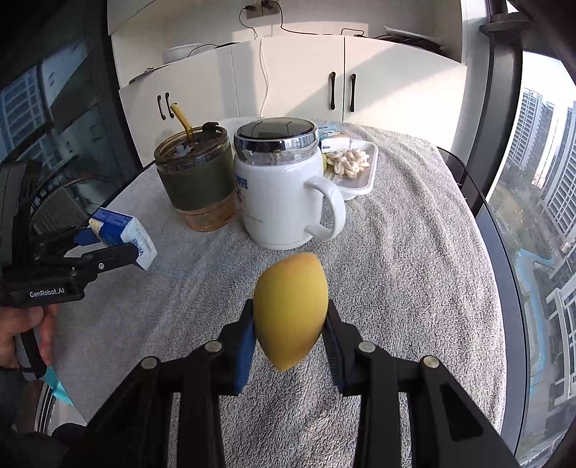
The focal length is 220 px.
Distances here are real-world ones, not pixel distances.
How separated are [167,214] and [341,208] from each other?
25.8cm

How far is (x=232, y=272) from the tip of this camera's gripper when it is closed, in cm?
10.8

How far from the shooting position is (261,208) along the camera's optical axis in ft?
0.64

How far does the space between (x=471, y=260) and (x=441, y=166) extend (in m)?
0.27

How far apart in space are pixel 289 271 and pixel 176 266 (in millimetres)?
179

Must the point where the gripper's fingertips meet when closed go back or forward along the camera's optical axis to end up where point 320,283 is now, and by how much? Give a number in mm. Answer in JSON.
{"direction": "back", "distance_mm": 27}

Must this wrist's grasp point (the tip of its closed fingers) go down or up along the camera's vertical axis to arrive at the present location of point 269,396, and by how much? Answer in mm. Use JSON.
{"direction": "down", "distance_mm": 75}

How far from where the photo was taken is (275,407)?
0.13m

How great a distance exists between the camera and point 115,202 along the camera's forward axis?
347 millimetres

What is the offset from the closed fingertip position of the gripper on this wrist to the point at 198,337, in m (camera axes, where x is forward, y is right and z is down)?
(0.045, -0.082, 0.041)

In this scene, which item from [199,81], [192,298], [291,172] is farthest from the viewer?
[199,81]

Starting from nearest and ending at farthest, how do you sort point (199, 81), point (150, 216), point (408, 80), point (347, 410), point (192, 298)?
1. point (347, 410)
2. point (192, 298)
3. point (150, 216)
4. point (408, 80)
5. point (199, 81)

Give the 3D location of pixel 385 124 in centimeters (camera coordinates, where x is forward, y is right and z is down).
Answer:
(57.1, 30.5, -40.0)

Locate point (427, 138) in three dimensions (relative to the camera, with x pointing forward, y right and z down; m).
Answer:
(0.541, 0.446, -0.360)

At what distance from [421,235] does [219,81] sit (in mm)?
824

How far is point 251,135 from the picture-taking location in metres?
0.16

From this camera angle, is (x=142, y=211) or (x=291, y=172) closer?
(x=291, y=172)

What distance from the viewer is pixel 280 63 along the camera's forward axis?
519 millimetres

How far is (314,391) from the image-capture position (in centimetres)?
14.2

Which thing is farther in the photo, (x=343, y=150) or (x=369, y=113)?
(x=369, y=113)

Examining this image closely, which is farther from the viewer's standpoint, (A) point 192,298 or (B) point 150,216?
(B) point 150,216

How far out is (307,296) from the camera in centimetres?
9.6

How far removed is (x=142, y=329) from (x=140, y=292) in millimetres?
48

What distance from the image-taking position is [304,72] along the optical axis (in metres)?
0.53

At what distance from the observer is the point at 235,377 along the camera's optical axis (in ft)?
0.23

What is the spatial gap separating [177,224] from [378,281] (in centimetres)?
26.3

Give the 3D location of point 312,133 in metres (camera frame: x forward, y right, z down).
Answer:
(0.164, 0.020, -0.096)
